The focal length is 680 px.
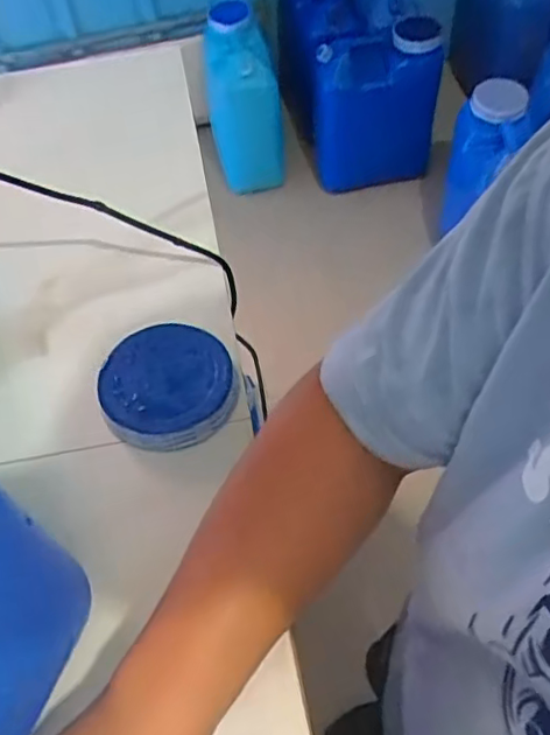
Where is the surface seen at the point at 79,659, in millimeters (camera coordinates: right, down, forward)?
(-144, 215, 486)

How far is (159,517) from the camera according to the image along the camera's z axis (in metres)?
0.551

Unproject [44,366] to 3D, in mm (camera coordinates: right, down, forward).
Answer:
(-226, 0, 665)

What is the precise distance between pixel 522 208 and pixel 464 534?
0.506 feet

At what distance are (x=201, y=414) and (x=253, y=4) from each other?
1.671m

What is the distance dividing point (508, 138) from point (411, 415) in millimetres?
1386

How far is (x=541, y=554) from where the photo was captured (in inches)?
10.77

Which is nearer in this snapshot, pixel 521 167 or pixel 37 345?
pixel 521 167

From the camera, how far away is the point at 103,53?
197.7 centimetres

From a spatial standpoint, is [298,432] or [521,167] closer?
[521,167]

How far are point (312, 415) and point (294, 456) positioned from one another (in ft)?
0.095

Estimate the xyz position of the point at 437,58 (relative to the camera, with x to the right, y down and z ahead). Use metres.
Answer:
(0.405, -0.766, 1.742)

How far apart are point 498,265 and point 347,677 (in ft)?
3.590

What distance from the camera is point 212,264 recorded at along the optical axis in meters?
0.709

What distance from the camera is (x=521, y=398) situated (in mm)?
286

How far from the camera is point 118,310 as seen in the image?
688 millimetres

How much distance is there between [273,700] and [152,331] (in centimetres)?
32.9

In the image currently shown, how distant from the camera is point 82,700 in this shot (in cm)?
48.1

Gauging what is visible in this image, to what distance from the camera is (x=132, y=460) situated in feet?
1.887

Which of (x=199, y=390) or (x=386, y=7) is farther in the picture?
(x=386, y=7)

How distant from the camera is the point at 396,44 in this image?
5.302 ft

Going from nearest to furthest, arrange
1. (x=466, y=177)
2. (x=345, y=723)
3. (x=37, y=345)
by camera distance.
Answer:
(x=37, y=345) < (x=345, y=723) < (x=466, y=177)

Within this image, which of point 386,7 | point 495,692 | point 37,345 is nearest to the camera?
point 495,692
